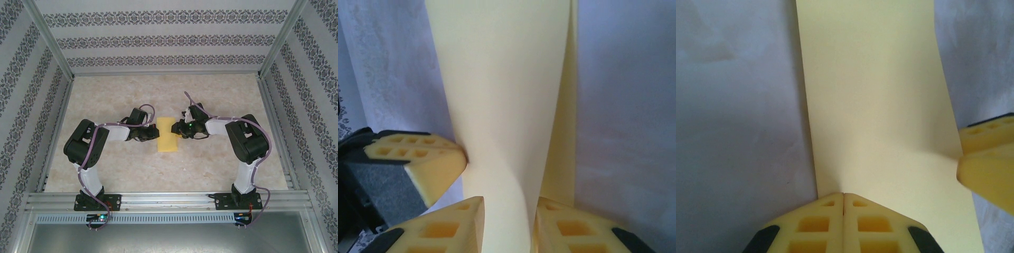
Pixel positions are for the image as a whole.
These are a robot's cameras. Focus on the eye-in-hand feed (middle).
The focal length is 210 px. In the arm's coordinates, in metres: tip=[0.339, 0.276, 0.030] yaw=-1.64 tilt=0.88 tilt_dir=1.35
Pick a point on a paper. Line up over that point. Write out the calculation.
Paper: at (502, 95)
Spot straight below the gripper: (536, 190)
Gap right in the picture: about -0.025 m
Gap up in the picture: about 0.045 m
Picture right, in the arm's axes = (cos(yaw), sin(yaw)) = (cos(-1.64), sin(-1.64)) = (-0.069, -0.998)
Picture up, in the arm's axes = (-sin(yaw), cos(yaw)) = (0.998, -0.069)
Move = gap right * picture right + gap up * picture up = -0.025 * (-0.069, -0.998) + 0.045 * (0.998, -0.069) = (0.047, 0.022) m
Target = tip + move = (0.339, 0.276) + (0.047, 0.022) = (0.386, 0.298) m
Length of the move = sqrt(0.047^2 + 0.022^2) = 0.052 m
Lined up before moving (within 0.02 m)? 0.052 >= 0.02, so no
